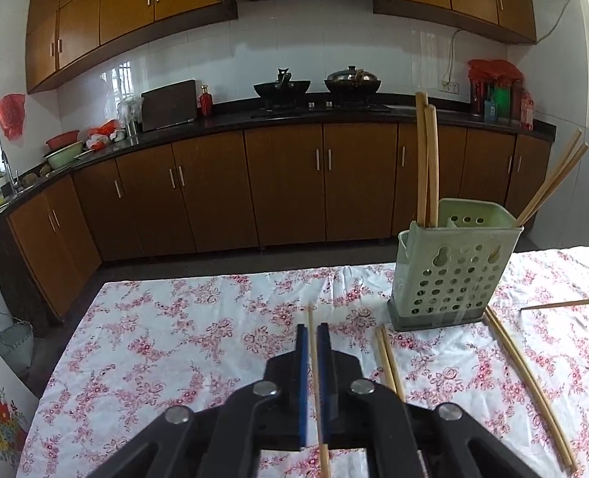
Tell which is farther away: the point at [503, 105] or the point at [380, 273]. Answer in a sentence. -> Checking the point at [503, 105] against the point at [380, 273], the farther from the camera turns out to be the point at [503, 105].
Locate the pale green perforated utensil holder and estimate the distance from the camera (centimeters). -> [451, 272], 26 centimeters
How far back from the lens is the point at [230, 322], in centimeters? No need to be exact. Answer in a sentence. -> The depth of the point at [230, 322] is 34 centimeters.
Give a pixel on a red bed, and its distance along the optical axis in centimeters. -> The camera can't see the red bed from here.
